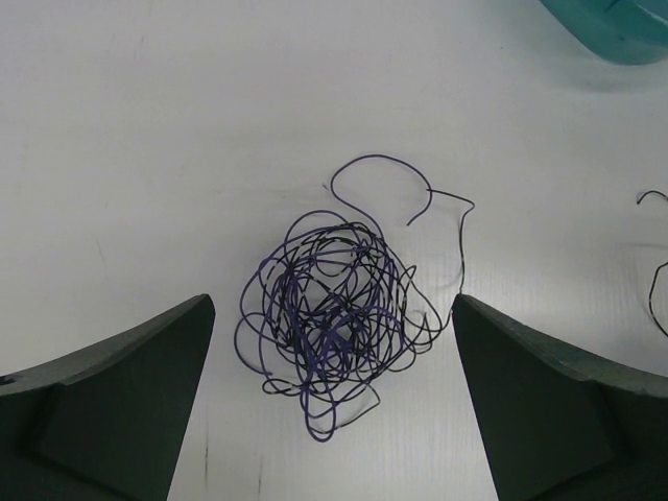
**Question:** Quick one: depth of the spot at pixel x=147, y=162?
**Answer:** 0.321 m

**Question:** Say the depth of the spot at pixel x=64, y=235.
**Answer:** 0.318 m

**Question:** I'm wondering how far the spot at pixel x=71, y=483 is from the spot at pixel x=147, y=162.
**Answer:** 0.292 m

